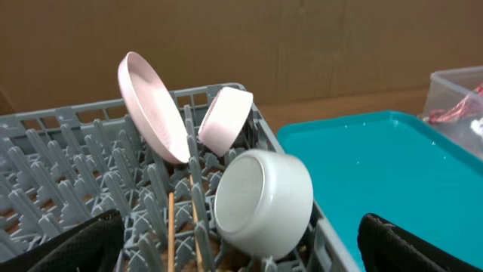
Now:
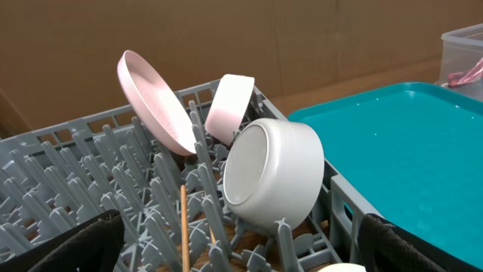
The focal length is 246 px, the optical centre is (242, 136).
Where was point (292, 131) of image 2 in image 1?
[286, 168]
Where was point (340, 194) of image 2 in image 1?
[323, 237]
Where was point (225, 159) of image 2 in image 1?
[214, 169]
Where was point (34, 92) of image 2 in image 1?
[18, 69]
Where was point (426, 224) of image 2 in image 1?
hidden
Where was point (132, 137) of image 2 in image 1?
[122, 132]
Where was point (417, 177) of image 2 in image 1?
[390, 212]
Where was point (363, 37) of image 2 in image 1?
[359, 59]
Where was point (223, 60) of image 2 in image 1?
[221, 63]
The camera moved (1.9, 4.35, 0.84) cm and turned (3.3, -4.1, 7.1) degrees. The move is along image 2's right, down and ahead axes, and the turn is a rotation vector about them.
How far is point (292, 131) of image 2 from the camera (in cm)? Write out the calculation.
In image 1: (286, 168)
Lens distortion: small
With the camera's turn undone = (286, 168) rotated by (-3.3, 4.1, -7.1) degrees = (309, 176)
Shift in y = 176 - 131 = 45 px
Pixels from centre = 176 - 136 = 40 px
Depth = (focal length × move down - pixels from centre × move ahead) / shift = (246 × 4.35 - 40 × 0.84) / 45 = (1070.1 - 33.6) / 45 = 1036.5 / 45 = 23.0 cm
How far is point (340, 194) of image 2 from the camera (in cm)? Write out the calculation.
In image 1: (323, 237)
Lens distortion: small
With the camera's turn undone = (323, 237) rotated by (-3.3, 4.1, -7.1) degrees = (359, 245)
Shift in y = 245 - 194 = 51 px
Pixels from centre = 245 - 136 = 109 px
Depth = (focal length × move down - pixels from centre × move ahead) / shift = (246 × 4.35 - 109 × 0.84) / 51 = (1070.1 - 91.56) / 51 = 978.54 / 51 = 19.2 cm
